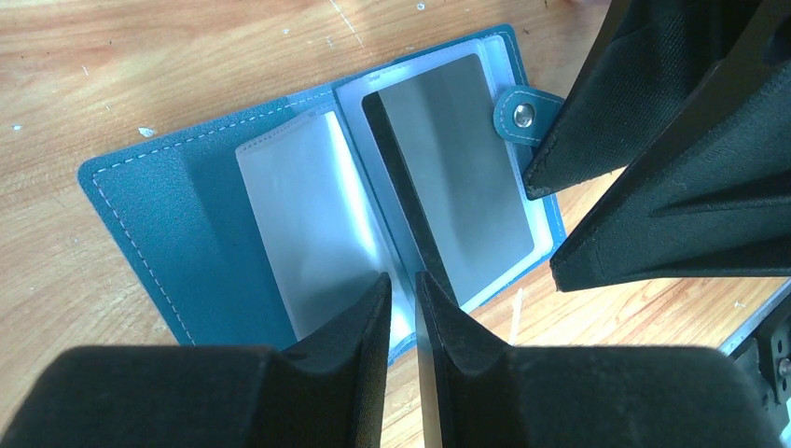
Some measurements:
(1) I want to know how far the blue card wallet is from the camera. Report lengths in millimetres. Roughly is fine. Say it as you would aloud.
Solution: one hundred twenty-eight millimetres
